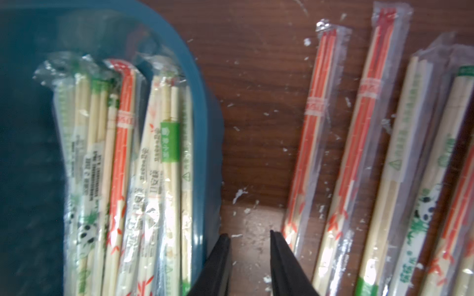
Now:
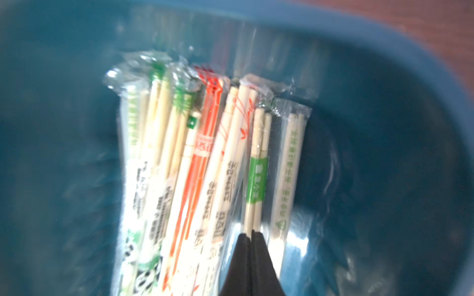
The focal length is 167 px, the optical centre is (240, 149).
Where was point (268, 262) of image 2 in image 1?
on the gripper
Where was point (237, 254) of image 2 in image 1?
on the gripper
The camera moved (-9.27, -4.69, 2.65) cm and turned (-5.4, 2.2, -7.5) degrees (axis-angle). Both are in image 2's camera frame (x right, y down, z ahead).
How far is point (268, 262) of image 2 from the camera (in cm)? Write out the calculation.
Same point in image 1: it moves with the camera, so can't triangulate
Depth by eye ≈ 7.0 cm
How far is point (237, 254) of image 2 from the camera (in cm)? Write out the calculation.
Same point in image 1: it moves with the camera, so can't triangulate
Depth by eye ≈ 7.6 cm
